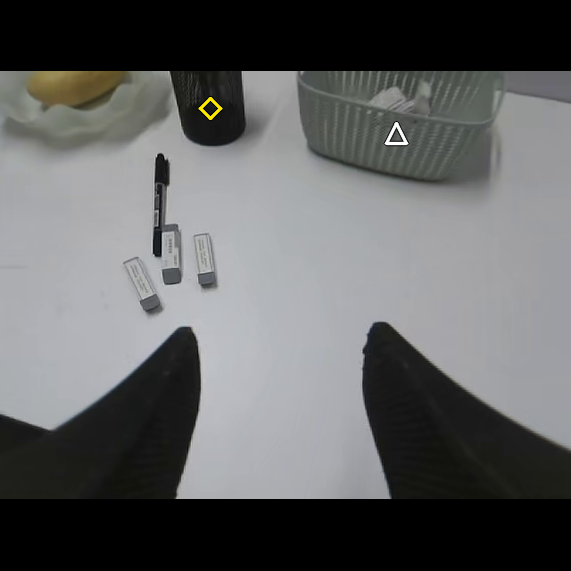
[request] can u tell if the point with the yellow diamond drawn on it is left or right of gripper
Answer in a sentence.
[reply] Horizontally, the point with the yellow diamond drawn on it is offset from the gripper to the left.
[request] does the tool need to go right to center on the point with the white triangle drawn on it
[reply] yes
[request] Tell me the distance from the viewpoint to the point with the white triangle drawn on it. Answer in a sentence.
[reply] The point with the white triangle drawn on it appears at a camera distance of 43.2 centimeters.
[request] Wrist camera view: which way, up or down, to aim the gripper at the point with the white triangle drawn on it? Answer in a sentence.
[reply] In this camera frame, the fingers aim at the point with the white triangle drawn on it once they move up.
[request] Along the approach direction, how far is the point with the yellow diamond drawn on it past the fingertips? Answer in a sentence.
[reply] The approach-axis offset between the TCP and the point with the yellow diamond drawn on it is 40.1 centimeters.
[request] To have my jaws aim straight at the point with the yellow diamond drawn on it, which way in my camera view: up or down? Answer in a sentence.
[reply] Seen from the hand camera, aiming at the point with the yellow diamond drawn on it calls for a shift up.
